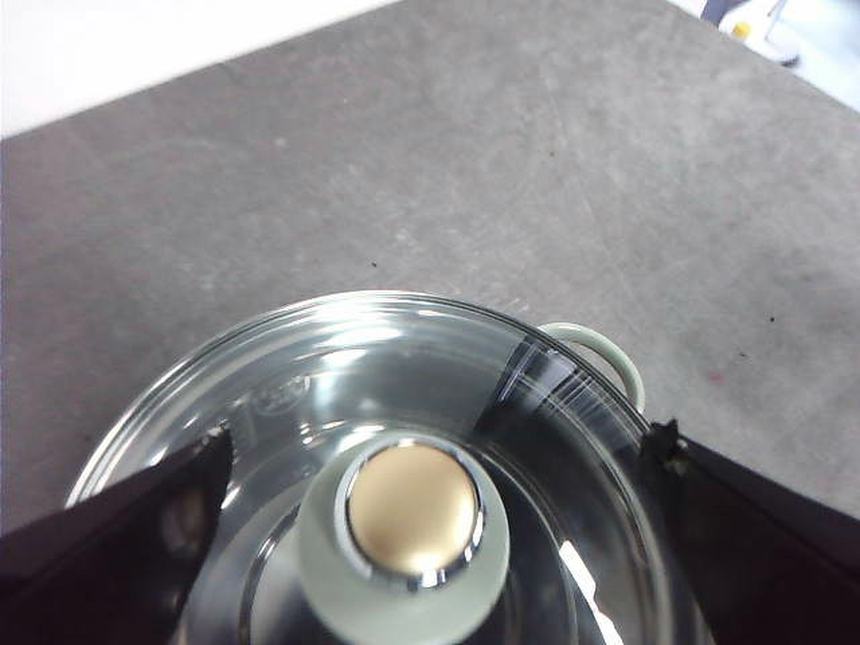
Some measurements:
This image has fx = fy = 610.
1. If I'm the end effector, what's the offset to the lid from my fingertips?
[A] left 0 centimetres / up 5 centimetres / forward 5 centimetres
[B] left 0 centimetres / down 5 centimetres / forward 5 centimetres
B
